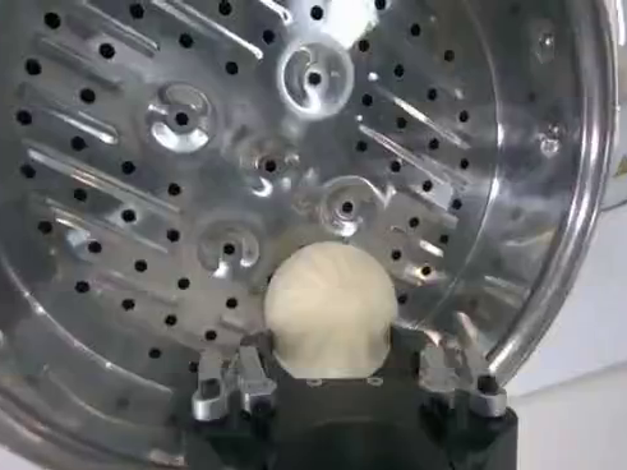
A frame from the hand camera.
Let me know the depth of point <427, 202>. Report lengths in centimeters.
Approximately 25.4 cm.

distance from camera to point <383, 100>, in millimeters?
Approximately 234 mm.

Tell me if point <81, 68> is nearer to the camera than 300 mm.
Yes.

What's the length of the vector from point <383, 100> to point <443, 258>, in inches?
Approximately 4.1 in.

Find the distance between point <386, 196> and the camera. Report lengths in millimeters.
Approximately 247 mm.

